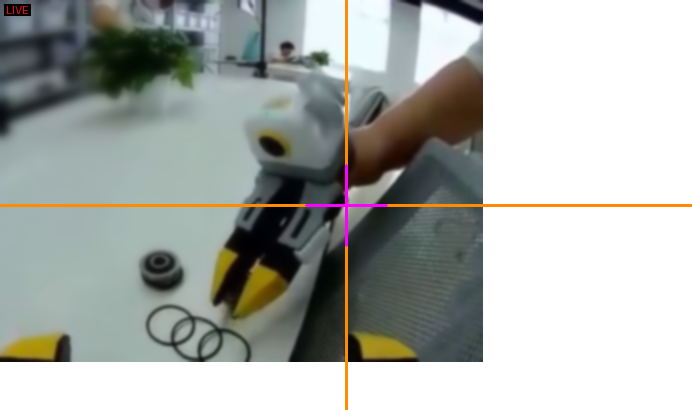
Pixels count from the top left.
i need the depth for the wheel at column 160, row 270 27.1 centimeters
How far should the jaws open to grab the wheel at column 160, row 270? 4.3 centimeters
